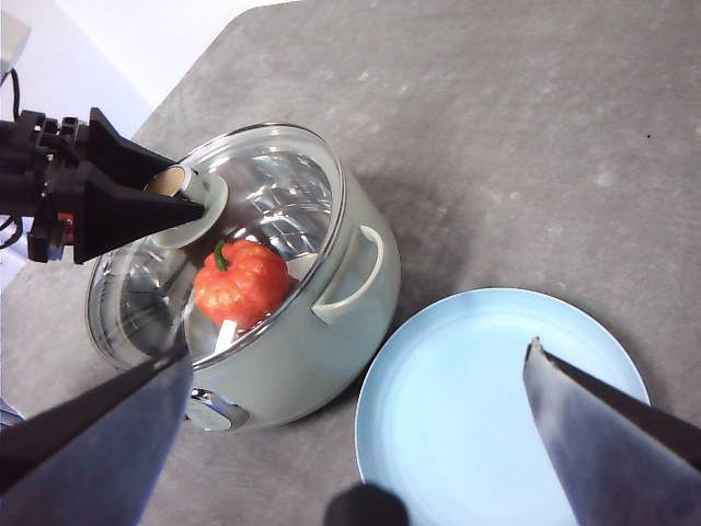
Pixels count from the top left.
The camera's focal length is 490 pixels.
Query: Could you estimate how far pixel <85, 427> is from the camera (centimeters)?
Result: 7.2
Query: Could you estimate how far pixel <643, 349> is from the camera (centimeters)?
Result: 34.2
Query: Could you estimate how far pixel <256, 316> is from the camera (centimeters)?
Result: 39.8
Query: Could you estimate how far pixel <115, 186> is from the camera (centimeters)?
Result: 32.3
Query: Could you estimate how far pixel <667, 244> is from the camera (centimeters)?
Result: 37.2
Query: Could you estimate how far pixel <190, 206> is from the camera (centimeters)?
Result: 34.6
